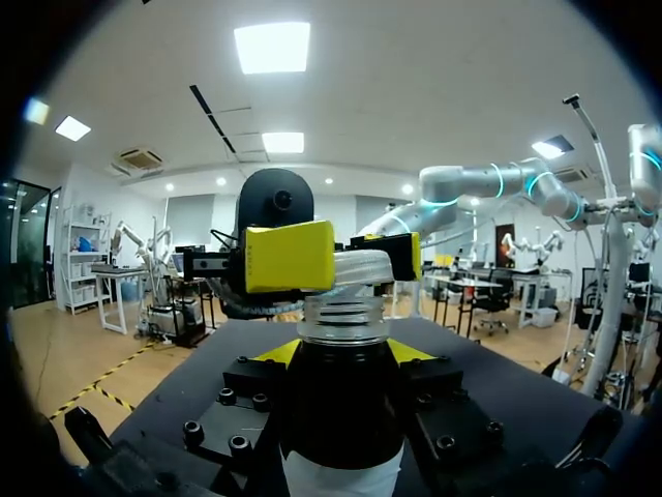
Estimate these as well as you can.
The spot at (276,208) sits 19.2 cm from the camera.
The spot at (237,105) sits 157.0 cm from the camera.
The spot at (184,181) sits 303.0 cm from the camera.
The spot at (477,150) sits 234.0 cm from the camera.
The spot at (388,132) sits 222.9 cm from the camera.
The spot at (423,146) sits 249.7 cm from the camera.
